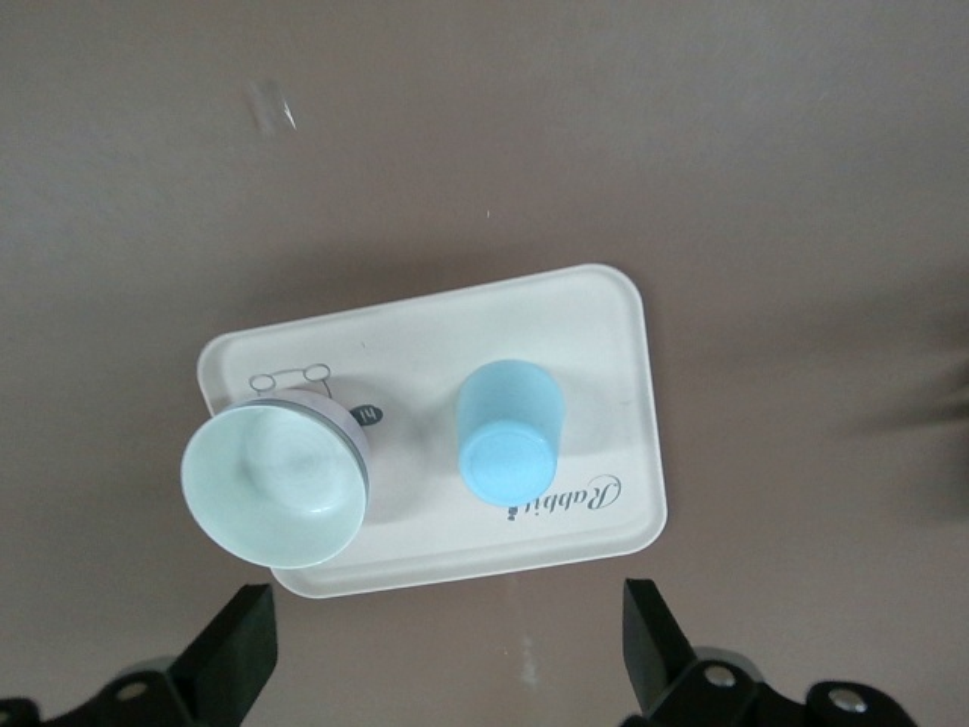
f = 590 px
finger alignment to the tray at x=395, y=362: left: 5.4 cm, up: 4.6 cm
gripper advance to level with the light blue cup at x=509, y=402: 18.8 cm
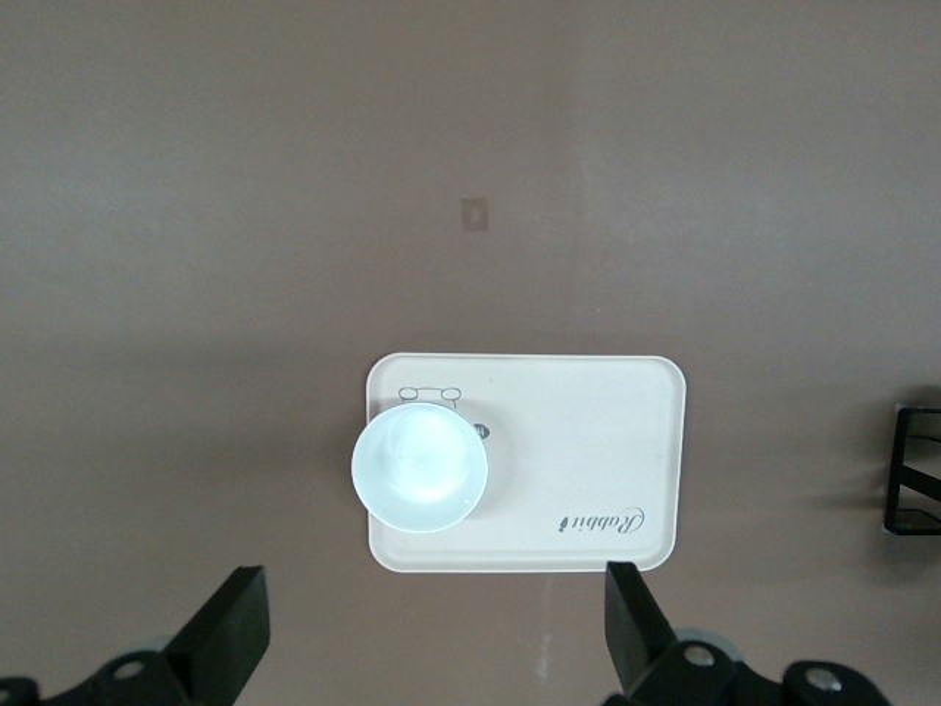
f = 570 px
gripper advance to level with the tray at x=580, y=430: 39.2 cm
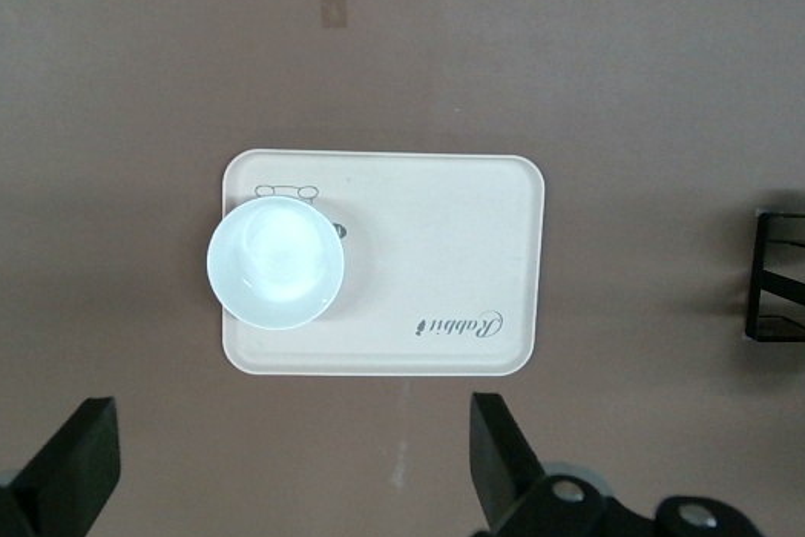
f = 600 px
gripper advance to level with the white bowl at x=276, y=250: 39.1 cm
